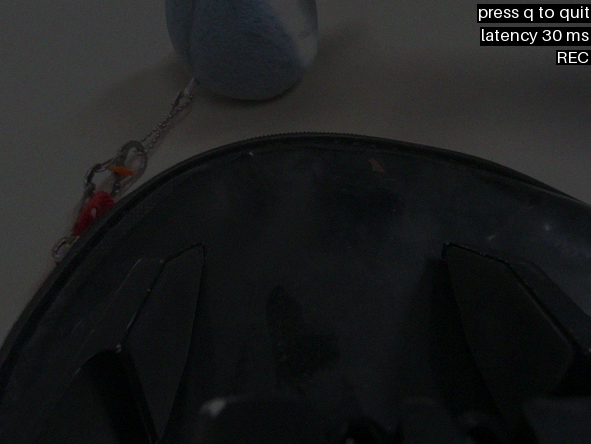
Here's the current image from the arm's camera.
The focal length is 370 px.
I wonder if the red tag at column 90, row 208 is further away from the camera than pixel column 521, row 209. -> Yes.
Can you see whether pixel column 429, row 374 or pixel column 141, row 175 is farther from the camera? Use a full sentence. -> Ranking pixel column 429, row 374 and pixel column 141, row 175 by depth, the farther comes out as pixel column 141, row 175.
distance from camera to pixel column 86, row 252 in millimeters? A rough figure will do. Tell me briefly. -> The depth of pixel column 86, row 252 is 113 millimeters.
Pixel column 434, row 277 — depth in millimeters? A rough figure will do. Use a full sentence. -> The distance from the camera to pixel column 434, row 277 is 103 millimeters.
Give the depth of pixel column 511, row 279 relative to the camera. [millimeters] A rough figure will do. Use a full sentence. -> Relative to the camera, pixel column 511, row 279 sits at a depth of 73 millimeters.
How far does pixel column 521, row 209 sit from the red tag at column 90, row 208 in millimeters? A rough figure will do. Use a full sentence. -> The segment joining the red tag at column 90, row 208 and pixel column 521, row 209 has a length of 149 millimeters.
